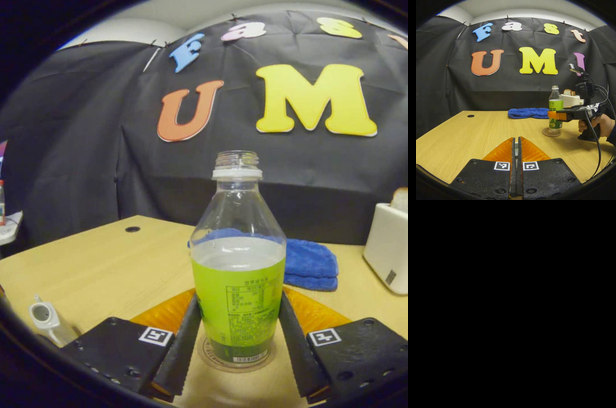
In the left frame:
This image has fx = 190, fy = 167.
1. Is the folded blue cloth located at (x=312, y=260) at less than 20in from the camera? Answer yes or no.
Yes
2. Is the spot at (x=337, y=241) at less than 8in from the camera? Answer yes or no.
No
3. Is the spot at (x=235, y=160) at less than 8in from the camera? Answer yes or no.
Yes
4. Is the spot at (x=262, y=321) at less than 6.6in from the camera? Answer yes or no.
Yes
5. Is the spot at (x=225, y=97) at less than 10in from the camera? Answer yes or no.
No
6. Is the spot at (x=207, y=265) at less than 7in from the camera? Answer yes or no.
Yes
